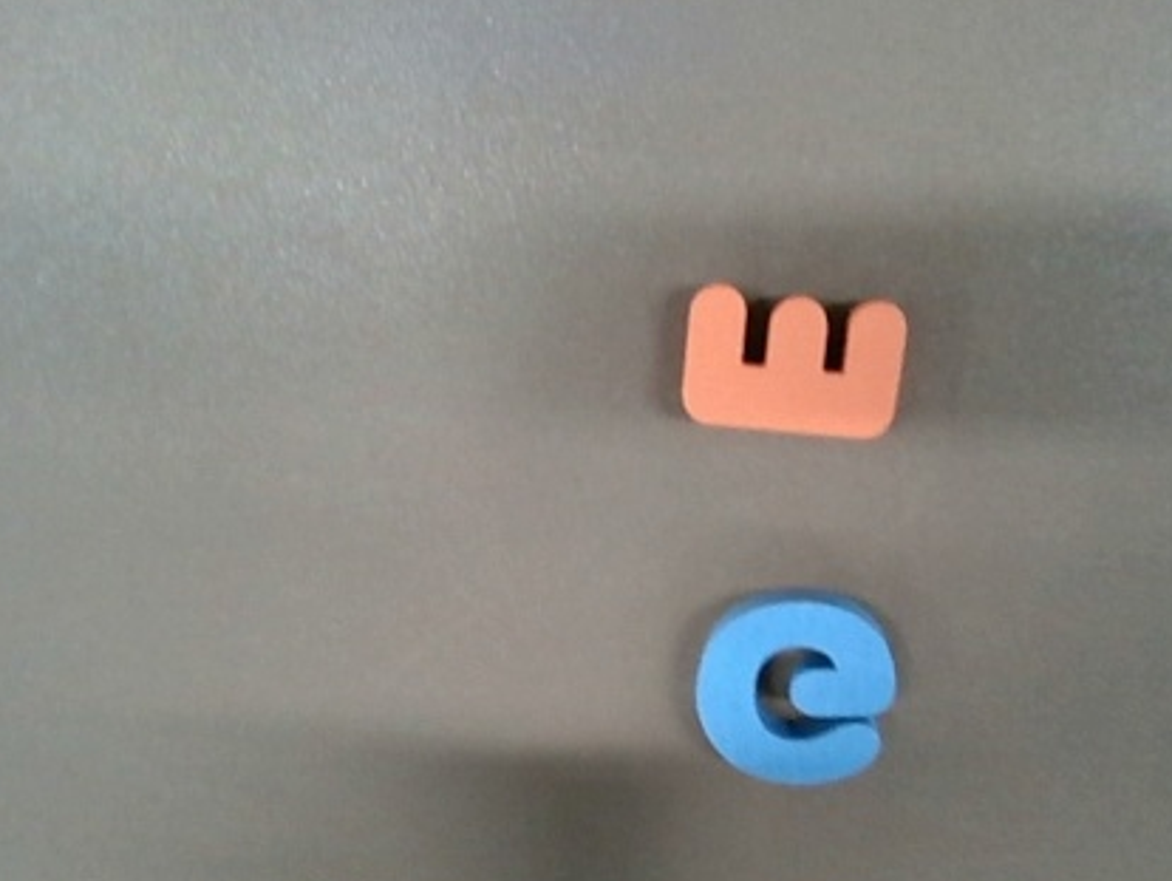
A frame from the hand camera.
Q1. Set the gripper width for the blue c-shaped letter: how wide is it?
a: 2.6 inches b: 1.2 inches
A1. b

